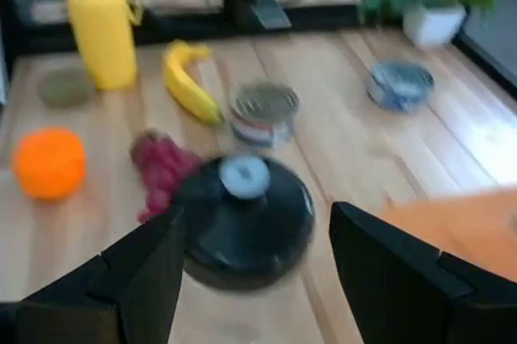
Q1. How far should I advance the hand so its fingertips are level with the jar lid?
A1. 0.041 metres

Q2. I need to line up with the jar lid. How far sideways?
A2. 0.004 metres left

